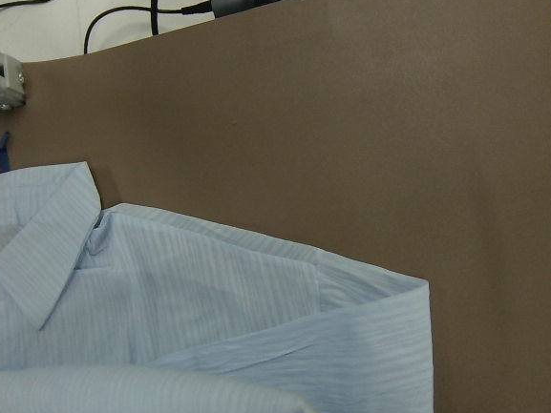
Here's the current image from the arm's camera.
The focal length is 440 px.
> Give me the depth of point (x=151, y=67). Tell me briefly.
It's about 324mm away.
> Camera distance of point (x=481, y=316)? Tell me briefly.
Its depth is about 264mm.
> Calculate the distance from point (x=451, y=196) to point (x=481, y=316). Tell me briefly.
Somewhere around 73mm.
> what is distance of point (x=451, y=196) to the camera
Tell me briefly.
The camera is 275mm from point (x=451, y=196).
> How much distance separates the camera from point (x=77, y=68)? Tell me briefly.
Around 334mm.
